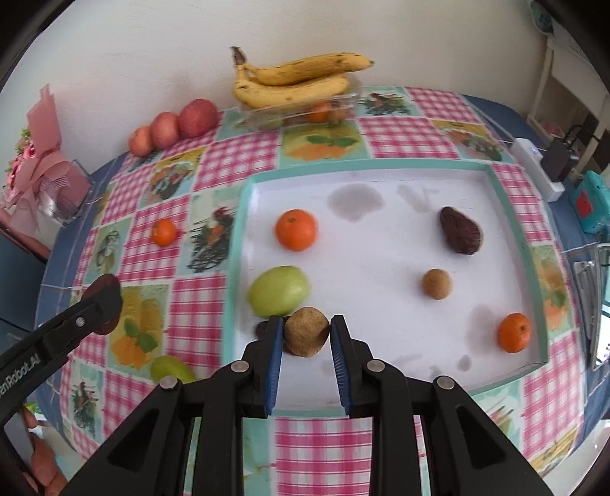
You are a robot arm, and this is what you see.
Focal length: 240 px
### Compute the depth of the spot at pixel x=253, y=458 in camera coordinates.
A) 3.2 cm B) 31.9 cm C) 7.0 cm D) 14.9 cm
D

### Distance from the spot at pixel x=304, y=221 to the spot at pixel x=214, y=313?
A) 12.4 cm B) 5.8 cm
A

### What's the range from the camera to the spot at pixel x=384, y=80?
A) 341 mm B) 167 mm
A

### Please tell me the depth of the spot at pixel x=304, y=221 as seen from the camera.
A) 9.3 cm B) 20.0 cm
B

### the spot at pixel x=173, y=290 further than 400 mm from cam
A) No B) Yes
A

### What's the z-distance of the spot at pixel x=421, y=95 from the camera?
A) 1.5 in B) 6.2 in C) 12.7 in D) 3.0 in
C

